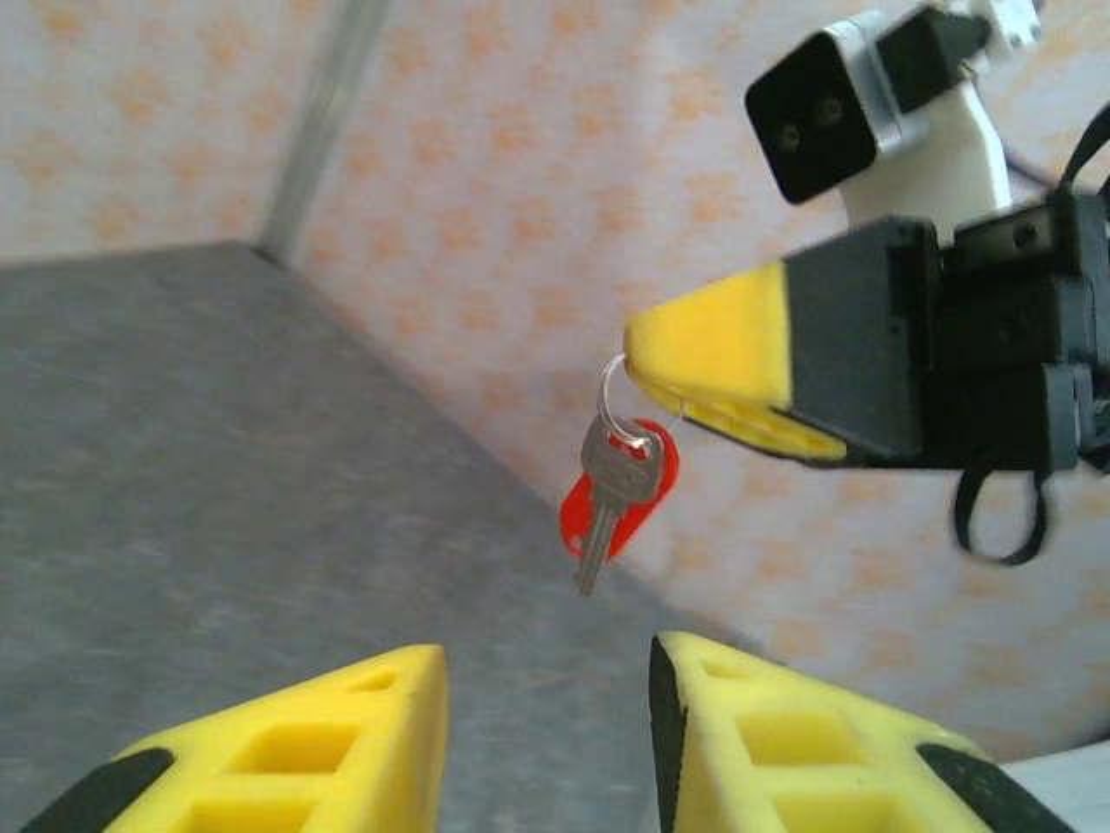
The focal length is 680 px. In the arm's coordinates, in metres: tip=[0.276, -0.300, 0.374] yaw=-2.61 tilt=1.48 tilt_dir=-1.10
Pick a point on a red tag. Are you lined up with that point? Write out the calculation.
Red tag: pixel (576, 512)
Where the gripper would land if it went straight down: below the picture
Offset right in the picture ≈ 0.027 m
Offset up in the picture ≈ 0.086 m
Picture right, in the arm's axes = (cos(yaw), sin(yaw)) = (cos(-2.61), sin(-2.61)) = (-0.862, -0.507)
Picture up, in the arm's axes = (-sin(yaw), cos(yaw)) = (0.507, -0.862)
Move = offset right × picture right + offset up × picture up = 0.027 × (-0.862, -0.507) + 0.086 × (0.507, -0.862) = (0.020, -0.088) m
Target = tip + move = (0.276, -0.300) + (0.020, -0.088) = (0.296, -0.388) m
Distance to move = √(0.020² + (-0.088)²) = 0.090 m
Lined up (within 0.02 m)? 0.090 ≥ 0.02, so no
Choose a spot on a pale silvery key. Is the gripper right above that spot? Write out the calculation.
Pale silvery key: pixel (626, 481)
Where the gripper would land if it went straight down: below the picture
Offset right in the picture ≈ 0.029 m
Offset up in the picture ≈ 0.079 m
Picture right, in the arm's axes = (cos(yaw), sin(yaw)) = (cos(-2.61), sin(-2.61)) = (-0.862, -0.507)
Picture up, in the arm's axes = (-sin(yaw), cos(yaw)) = (0.507, -0.862)
Move = offset right × picture right + offset up × picture up = 0.029 × (-0.862, -0.507) + 0.079 × (0.507, -0.862) = (0.015, -0.083) m
Target = tip + move = (0.276, -0.300) + (0.015, -0.083) = (0.291, -0.383) m
Distance to move = √(0.015² + (-0.083)²) = 0.084 m
Lined up (within 0.02 m)? 0.084 ≥ 0.02, so no
